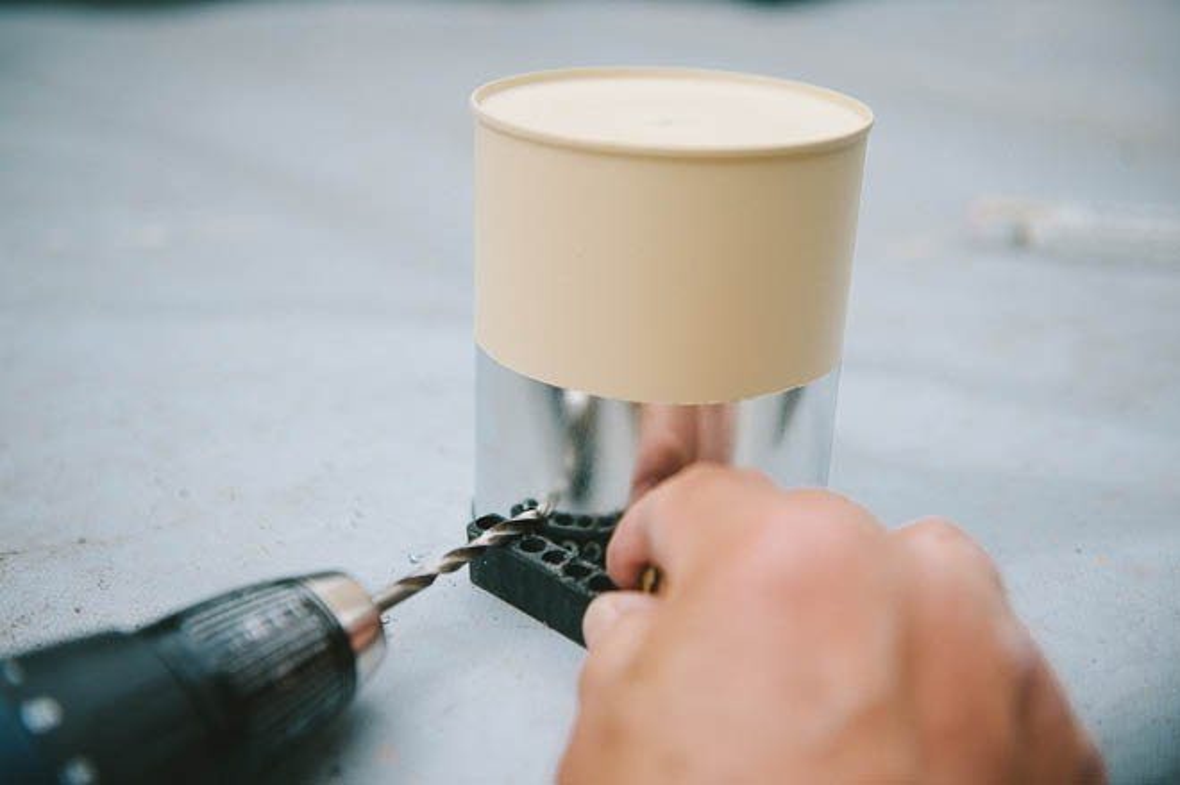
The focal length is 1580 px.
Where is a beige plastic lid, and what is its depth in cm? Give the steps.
Location: (669, 111)
Edge pixels: (472, 104), (869, 118)
Span in pixels = sqrt((869 - 472)^2 + (118 - 104)^2) = 397 px
Real span: about 10.0 cm
Distance from the camera = focal length * real span / span in pixels = 1580 * 10.0 / 397 = 39.8 cm
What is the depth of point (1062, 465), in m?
0.510
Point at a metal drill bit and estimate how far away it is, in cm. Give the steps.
Location: (462, 557)
Edge pixels: (374, 603), (549, 506)
Span in pixels = sqrt((549 - 374)^2 + (603 - 506)^2) = 200 px
Real span: about 5.1 cm
Distance from the camera = focal length * real span / span in pixels = 1580 * 5.1 / 200 = 40.3 cm
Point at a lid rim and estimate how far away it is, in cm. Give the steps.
Location: (673, 149)
Edge pixels: (469, 102), (873, 124)
Span in pixels = sqrt((873 - 469)^2 + (124 - 102)^2) = 405 px
Real span: about 9.4 cm
Distance from the camera = focal length * real span / span in pixels = 1580 * 9.4 / 405 = 36.7 cm
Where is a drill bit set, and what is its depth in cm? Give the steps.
Location: (547, 565)
Edge pixels: (472, 562), (605, 573)
Span in pixels = sqrt((605 - 472)^2 + (573 - 562)^2) = 133 px
Real span: about 3.4 cm
Distance from the camera = focal length * real span / span in pixels = 1580 * 3.4 / 133 = 40.4 cm
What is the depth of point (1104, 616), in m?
0.425
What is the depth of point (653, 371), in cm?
37.3
